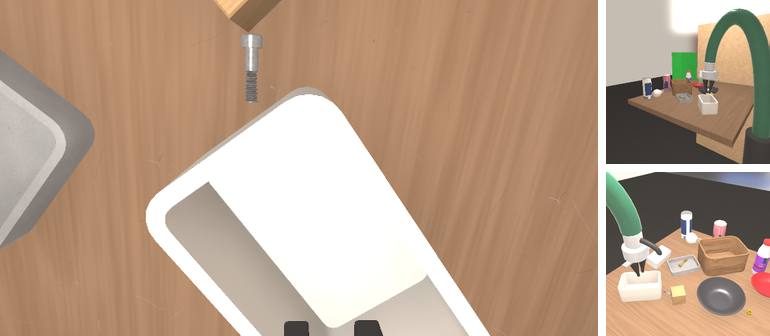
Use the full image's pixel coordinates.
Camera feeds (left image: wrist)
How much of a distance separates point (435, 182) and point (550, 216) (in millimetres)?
65

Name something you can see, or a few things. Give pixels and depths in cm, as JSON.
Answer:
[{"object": "bolt", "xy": [251, 63], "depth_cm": 14.8}, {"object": "bin", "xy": [304, 232], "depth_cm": 17.5}]

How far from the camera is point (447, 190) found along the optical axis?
6.73 inches

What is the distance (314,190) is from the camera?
0.554ft

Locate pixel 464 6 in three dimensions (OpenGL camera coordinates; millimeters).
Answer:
(73, 71, -147)

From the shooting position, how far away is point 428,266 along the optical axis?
120mm

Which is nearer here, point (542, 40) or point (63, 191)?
point (542, 40)

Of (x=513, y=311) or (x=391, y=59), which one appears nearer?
(x=391, y=59)

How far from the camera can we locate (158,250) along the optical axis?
7.20 inches

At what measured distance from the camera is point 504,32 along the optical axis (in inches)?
5.91

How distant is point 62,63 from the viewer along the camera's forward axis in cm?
15.6

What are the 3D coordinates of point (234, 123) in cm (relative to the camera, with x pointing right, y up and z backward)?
(-3.1, 2.2, -16.3)

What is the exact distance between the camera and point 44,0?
0.149 meters

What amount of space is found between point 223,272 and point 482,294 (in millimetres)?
146

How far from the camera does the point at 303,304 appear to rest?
0.594ft

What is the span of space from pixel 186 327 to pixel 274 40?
0.167m

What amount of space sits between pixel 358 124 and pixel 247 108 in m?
0.054
